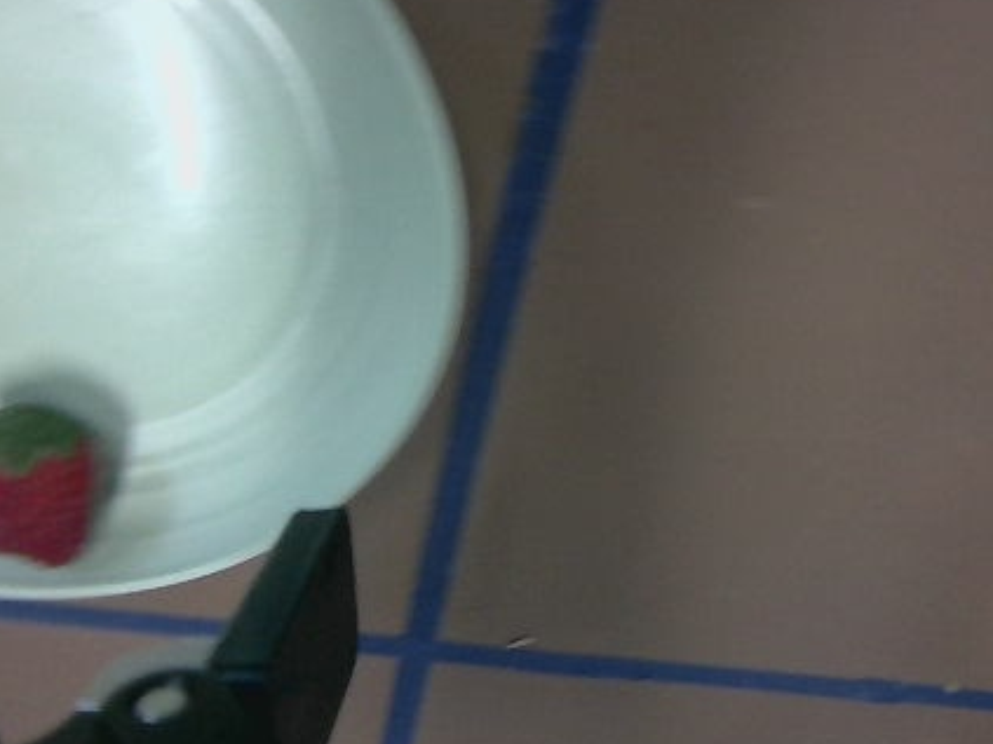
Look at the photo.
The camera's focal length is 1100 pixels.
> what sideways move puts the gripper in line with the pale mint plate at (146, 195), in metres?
Left 0.099 m.
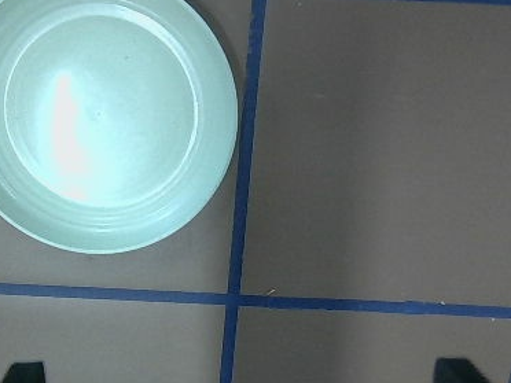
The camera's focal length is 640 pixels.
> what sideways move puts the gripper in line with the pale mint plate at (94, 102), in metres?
Left 0.088 m.
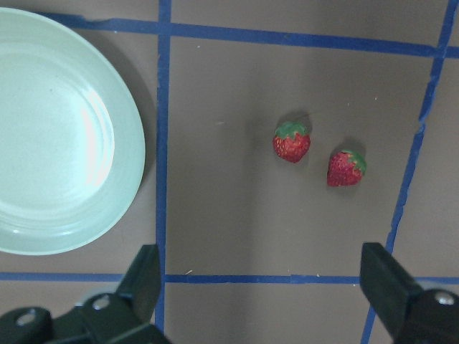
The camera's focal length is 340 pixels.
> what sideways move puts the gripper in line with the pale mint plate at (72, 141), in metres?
Left 0.153 m.
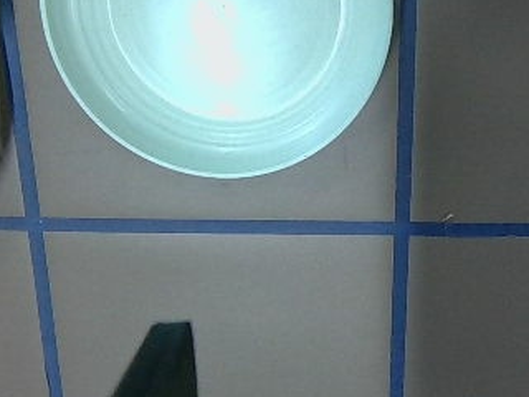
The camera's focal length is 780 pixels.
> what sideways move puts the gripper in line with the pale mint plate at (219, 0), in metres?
Left 0.106 m.
